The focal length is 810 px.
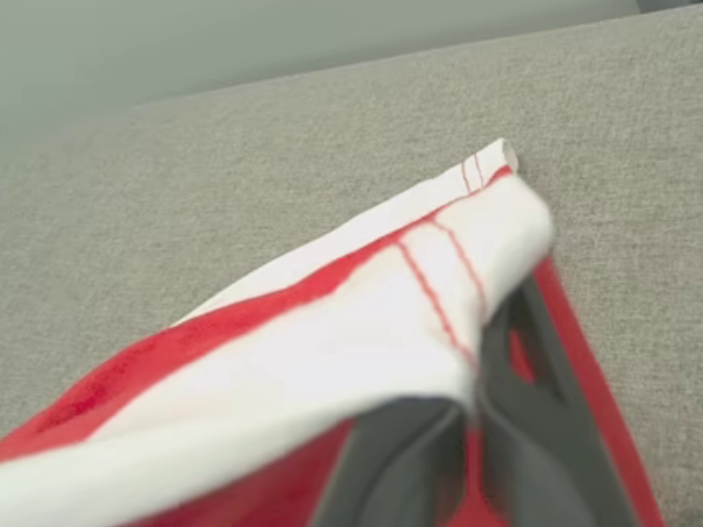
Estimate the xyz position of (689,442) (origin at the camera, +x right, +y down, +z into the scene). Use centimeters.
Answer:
(8.3, 4.4, 19.4)

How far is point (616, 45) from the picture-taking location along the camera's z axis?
10.70 inches

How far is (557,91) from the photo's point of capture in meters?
0.275

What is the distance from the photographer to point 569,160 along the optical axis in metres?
0.258

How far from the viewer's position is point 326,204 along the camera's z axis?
0.316 metres

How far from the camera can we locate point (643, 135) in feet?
0.803

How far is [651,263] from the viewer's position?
0.222 metres

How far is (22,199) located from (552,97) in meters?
0.314

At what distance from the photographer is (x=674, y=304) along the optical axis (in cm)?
21.2

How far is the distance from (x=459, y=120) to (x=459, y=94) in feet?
0.048

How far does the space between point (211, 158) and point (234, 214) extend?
0.150ft

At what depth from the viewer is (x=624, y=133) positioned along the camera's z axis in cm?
24.9

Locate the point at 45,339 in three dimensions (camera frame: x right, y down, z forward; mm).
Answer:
(-135, 33, 381)

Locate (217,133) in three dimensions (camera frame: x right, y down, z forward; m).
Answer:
(-0.061, -0.061, 0.387)

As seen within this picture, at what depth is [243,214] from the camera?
34.2 centimetres

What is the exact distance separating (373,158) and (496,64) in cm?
5.9
